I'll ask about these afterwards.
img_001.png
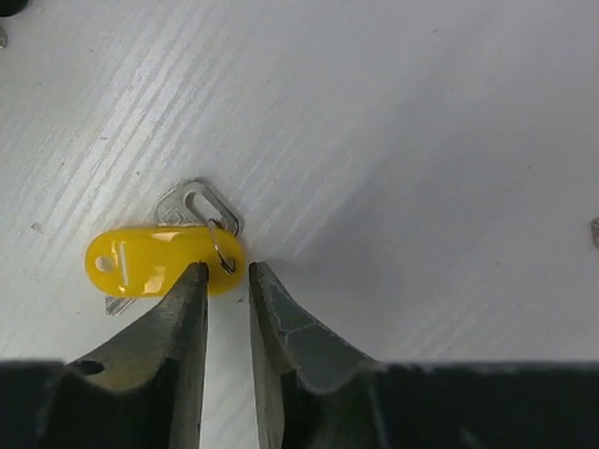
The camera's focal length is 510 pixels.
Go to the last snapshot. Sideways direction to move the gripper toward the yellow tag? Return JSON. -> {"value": "left"}
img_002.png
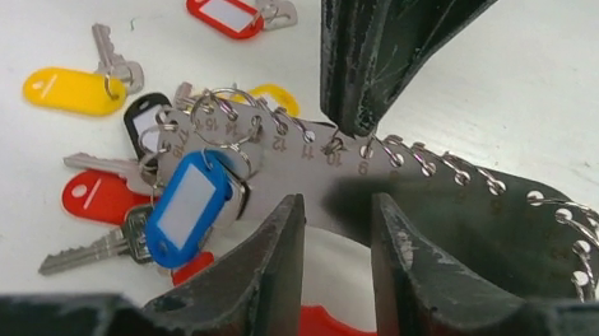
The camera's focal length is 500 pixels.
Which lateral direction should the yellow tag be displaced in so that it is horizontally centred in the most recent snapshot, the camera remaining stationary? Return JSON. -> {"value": "right"}
